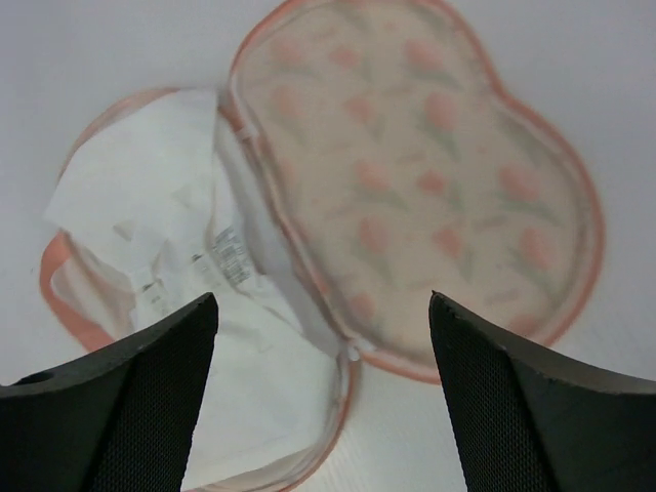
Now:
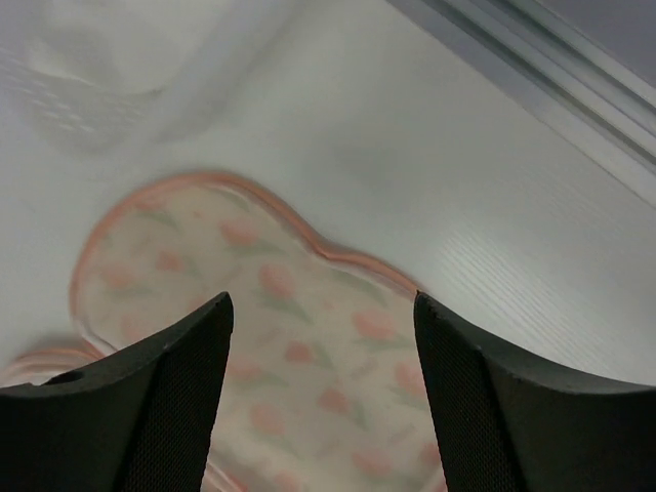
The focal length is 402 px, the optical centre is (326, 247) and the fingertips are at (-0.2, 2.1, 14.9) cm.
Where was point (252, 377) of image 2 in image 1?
[376, 191]
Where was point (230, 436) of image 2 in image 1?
[328, 240]
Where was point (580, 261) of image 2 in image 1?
out of view
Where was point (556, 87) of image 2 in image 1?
out of view
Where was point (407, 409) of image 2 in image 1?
[518, 277]
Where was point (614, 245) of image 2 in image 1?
out of view
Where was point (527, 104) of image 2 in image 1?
out of view
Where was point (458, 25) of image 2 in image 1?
out of view
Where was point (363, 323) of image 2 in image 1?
[509, 178]
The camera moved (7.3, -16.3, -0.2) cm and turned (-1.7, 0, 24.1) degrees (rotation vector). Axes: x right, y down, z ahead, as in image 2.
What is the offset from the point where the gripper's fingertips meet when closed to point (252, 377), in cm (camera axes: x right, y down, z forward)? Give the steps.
Match in image 1: (376, 191)
Lens distortion: small
Corrected for the turn = (376, 191) rotated by (1.7, 0, -24.1) degrees = (346, 163)
Shift in y = 163 − 377 = -214 px
Pixels from centre = 163 − 247 = -84 px
Depth = (focal length × move down − pixels from centre × move ahead) ÷ shift = (402 × (-16.3) − (-84) × (-0.2)) ÷ (-214) = (-6552.6 − 16.8) ÷ (-214) = -6569.4 ÷ (-214) = 30.7 cm
Right of the camera = (x − centre x) × depth ÷ focal length = (252 − 326) × 30.7 ÷ 402 = -5.7 cm
Down from the camera = (y − centre y) × depth ÷ focal length = (377 − 247) × 30.7 ÷ 402 = 9.9 cm
From the fingertips = (right, down, depth) − fingertips = (-5.7, 9.9, 30.7) − (-0.2, 2.1, 14.9) = (-5.5, 7.8, 15.8) cm
Would the fingertips close on that exact spot? no
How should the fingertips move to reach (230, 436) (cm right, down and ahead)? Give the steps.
Match in image 1: (328, 240)
Lens distortion: small
Corrected for the turn = (328, 240) rotated by (1.7, 0, -24.1) degrees = (322, 228)
Shift in y = 228 − 436 = -208 px
Pixels from centre = 228 − 247 = -19 px
Depth = (focal length × move down − pixels from centre × move ahead) ÷ shift = (402 × (-16.3) − (-19) × (-0.2)) ÷ (-208) = (-6552.6 − 3.8) ÷ (-208) = -6556.4 ÷ (-208) = 31.5 cm
Right of the camera ≈ -7.6 cm
Down from the camera ≈ 15.0 cm
From the fingertips = (right, down, depth) − fingertips = (-7.6, 15.0, 31.5) − (-0.2, 2.1, 14.9) = (-7.4, 12.9, 16.6) cm
Would the fingertips close on that exact spot? no
